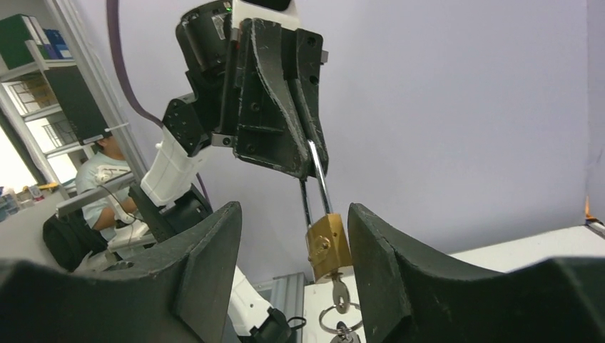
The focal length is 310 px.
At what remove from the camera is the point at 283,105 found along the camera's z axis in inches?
7.62

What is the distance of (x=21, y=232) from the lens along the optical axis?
2056 millimetres

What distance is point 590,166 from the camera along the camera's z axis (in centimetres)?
72.1

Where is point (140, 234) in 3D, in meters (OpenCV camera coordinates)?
(-0.693, 0.277, 1.339)

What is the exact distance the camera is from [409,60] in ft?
2.163

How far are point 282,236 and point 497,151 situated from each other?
0.570 meters

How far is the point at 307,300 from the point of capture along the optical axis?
780 millimetres

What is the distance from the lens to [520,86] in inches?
26.37

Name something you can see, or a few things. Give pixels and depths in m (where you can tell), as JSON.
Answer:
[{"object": "brass padlock", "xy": [327, 244], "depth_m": 0.142}, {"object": "key", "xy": [339, 291]}]

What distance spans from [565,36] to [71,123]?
1.182 metres

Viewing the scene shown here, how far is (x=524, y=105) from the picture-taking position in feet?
2.243

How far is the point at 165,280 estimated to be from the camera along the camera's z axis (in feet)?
0.214

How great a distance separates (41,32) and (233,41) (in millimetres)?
2730

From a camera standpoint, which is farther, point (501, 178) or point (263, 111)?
point (501, 178)

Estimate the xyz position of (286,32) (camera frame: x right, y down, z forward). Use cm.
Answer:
(-1.0, -10.1, 22.5)

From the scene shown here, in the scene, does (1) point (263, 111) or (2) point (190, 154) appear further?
(2) point (190, 154)

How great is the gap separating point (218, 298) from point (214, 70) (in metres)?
0.247

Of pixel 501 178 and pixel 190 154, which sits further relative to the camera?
pixel 501 178
